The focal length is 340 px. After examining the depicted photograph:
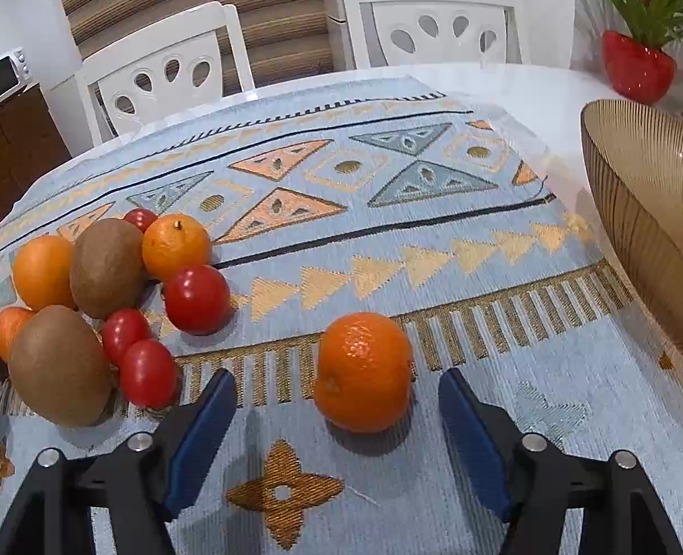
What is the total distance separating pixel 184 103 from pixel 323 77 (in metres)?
0.31

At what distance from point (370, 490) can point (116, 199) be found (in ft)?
1.00

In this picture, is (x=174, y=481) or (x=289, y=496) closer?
(x=174, y=481)

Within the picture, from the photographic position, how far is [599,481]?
53mm

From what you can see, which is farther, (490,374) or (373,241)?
(373,241)

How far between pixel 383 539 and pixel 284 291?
122 millimetres

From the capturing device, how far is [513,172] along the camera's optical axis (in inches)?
8.37

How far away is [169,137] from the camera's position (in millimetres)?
356

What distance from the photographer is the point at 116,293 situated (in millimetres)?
159

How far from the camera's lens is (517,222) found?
0.18 m

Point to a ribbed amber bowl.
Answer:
[631,208]

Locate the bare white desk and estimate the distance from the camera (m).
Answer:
(519, 91), 0.361 m

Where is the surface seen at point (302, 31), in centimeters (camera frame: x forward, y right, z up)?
(132.5, -18.1, 116.7)

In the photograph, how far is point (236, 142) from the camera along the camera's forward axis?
0.28 meters

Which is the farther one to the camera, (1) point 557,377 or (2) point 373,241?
(2) point 373,241

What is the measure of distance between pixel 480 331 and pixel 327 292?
75 millimetres

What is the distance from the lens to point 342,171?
22.9 cm

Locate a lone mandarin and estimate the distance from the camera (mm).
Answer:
(364, 370), 100 mm

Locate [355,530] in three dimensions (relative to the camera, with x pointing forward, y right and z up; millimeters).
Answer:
(96, 5, -87)

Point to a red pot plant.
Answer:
(636, 66)

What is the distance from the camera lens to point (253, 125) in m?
0.31
